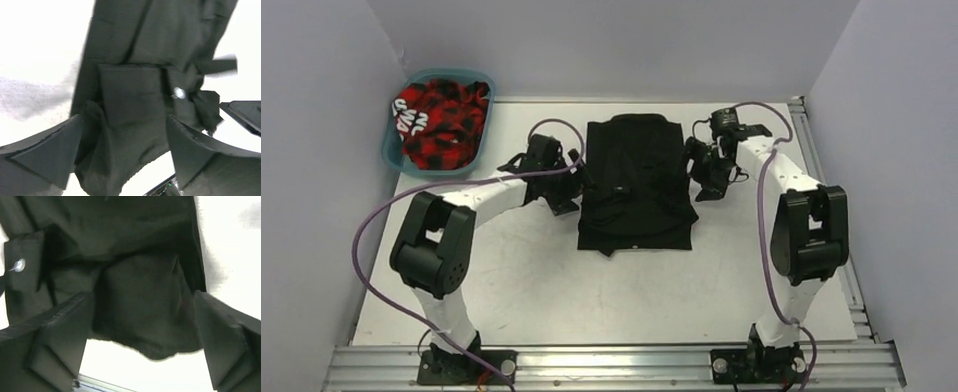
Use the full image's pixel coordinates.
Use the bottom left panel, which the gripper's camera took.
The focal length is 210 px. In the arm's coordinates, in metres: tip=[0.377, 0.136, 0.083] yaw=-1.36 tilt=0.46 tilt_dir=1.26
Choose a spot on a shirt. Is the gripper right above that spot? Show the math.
Shirt: at (140, 294)
Going straight down, the gripper lands at: (159, 265)
Gap right in the image ≈ -0.009 m
Gap up in the image ≈ -0.019 m
Image right, in the arm's axes = (cos(yaw), sin(yaw)) = (cos(-1.36), sin(-1.36)) = (0.209, -0.978)
Image up, in the arm's axes = (-sin(yaw), cos(yaw)) = (0.978, 0.209)
Move = gap right × image right + gap up × image up = -0.009 × (0.209, -0.978) + (-0.019) × (0.978, 0.209) = (-0.020, 0.005) m
New position = tip + move = (0.377, 0.136) + (-0.020, 0.005) = (0.357, 0.141) m
Length of the move = √((-0.020)² + 0.005²) = 0.021 m
Lined up (within 0.02 m)? 0.021 ≥ 0.02, so no
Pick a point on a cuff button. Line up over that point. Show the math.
Cuff button: at (19, 265)
Going straight down, the gripper lands at: (159, 265)
Gap right in the image ≈ -0.160 m
Gap up in the image ≈ -0.035 m
Image right, in the arm's axes = (cos(yaw), sin(yaw)) = (cos(-1.36), sin(-1.36)) = (0.209, -0.978)
Image up, in the arm's axes = (-sin(yaw), cos(yaw)) = (0.978, 0.209)
Move = gap right × image right + gap up × image up = -0.160 × (0.209, -0.978) + (-0.035) × (0.978, 0.209) = (-0.068, 0.149) m
New position = tip + move = (0.377, 0.136) + (-0.068, 0.149) = (0.309, 0.285) m
Length of the move = √((-0.068)² + 0.149²) = 0.164 m
Lined up to begin with (within 0.02 m)? 0.164 ≥ 0.02, so no
